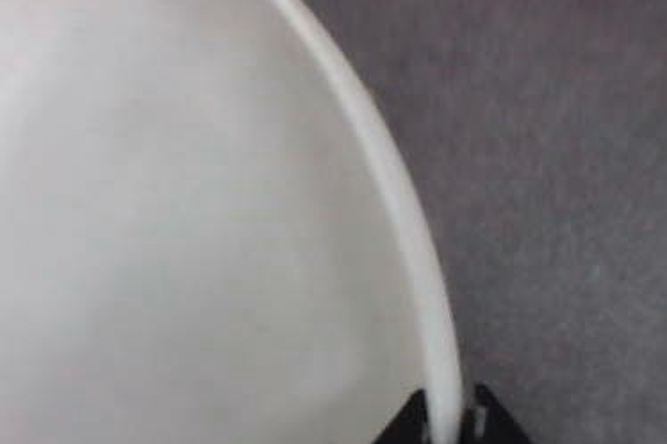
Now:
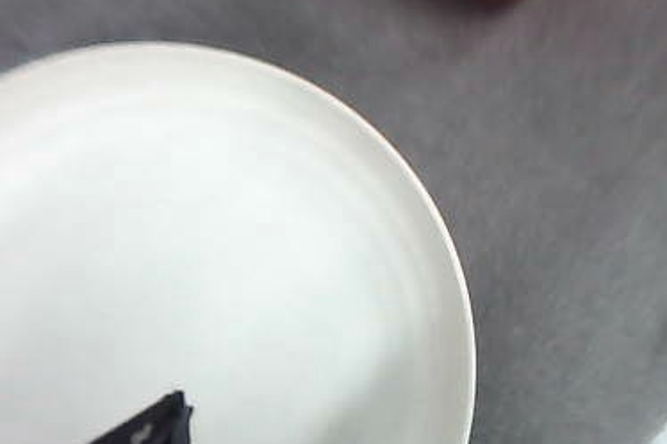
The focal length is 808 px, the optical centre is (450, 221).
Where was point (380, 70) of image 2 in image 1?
out of view
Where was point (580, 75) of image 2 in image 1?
out of view
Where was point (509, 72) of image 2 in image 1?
out of view
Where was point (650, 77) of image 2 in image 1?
out of view
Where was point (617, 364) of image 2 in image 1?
out of view
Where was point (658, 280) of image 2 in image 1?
out of view
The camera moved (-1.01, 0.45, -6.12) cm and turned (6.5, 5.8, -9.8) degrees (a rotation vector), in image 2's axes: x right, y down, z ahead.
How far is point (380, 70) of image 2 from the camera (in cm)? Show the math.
Match in image 1: out of view, so can't triangulate
Depth by eye ~ 29.2 cm
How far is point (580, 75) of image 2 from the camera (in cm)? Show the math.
Match in image 1: out of view, so can't triangulate
Depth by eye ~ 29.2 cm
